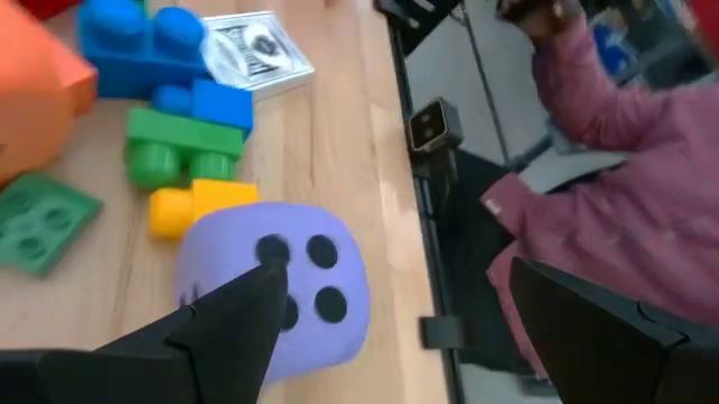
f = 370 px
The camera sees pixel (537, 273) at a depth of 3.6 inches.
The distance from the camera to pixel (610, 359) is 2.7 inches.
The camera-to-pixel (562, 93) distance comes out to 21.8 inches.
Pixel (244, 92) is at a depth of 10.1 inches.
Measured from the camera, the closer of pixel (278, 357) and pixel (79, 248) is pixel (278, 357).
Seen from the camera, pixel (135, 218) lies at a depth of 8.3 inches.
